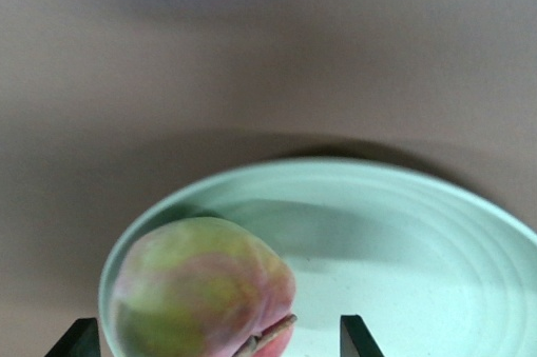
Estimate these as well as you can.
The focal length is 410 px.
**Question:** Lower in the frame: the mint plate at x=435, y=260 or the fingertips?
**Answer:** the fingertips

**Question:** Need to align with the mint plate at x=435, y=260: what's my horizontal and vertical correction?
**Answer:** right by 9.2 cm, up by 2.3 cm

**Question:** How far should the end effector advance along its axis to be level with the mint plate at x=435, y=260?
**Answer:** 1.2 cm

